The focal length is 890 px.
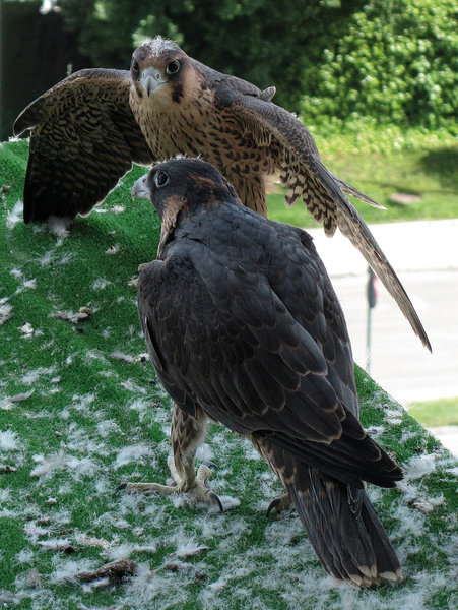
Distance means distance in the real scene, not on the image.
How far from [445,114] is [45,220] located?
24.1ft

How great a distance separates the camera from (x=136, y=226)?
439 cm

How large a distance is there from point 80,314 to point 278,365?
1.61 m

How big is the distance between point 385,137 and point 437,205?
152 cm

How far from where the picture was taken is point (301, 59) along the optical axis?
10453 millimetres

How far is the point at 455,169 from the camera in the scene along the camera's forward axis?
32.3 feet

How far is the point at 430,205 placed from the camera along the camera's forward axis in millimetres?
9109

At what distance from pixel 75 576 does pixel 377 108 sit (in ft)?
29.1

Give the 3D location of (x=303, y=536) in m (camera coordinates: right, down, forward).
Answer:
(0.22, 0.68, 2.61)

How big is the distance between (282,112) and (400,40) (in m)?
7.61

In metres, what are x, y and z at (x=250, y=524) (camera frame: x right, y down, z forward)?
(0.06, 0.66, 2.68)

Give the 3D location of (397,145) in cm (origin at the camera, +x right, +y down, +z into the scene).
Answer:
(194, -183, 1018)

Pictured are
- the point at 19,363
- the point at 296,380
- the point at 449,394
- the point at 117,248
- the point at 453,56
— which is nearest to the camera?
the point at 296,380

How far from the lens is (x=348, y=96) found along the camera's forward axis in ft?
34.5

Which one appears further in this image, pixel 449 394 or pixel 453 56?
pixel 453 56

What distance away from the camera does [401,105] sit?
10.5 m

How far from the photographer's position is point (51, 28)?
10688 mm

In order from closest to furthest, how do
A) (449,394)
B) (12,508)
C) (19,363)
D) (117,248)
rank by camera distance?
(12,508) → (19,363) → (117,248) → (449,394)

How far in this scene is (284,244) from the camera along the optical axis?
2574mm

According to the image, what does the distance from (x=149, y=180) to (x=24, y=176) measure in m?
2.00

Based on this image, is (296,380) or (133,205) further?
(133,205)

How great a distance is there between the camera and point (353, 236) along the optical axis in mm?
3275
